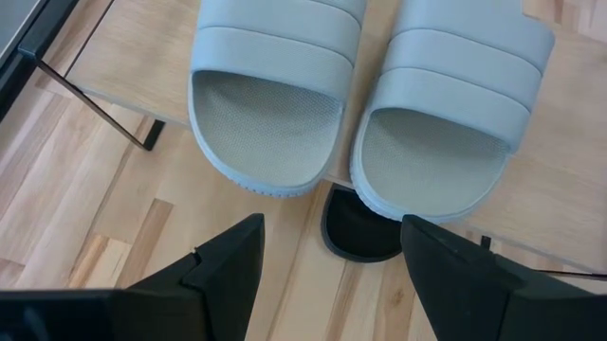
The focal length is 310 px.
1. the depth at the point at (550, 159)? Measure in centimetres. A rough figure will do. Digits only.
25
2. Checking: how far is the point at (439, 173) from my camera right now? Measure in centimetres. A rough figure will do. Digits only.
22
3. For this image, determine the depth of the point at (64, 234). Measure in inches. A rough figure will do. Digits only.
13
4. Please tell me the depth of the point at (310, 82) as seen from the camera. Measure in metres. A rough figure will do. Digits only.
0.18
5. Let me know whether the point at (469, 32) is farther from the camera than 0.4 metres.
no
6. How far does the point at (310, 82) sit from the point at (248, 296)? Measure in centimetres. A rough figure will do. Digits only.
13
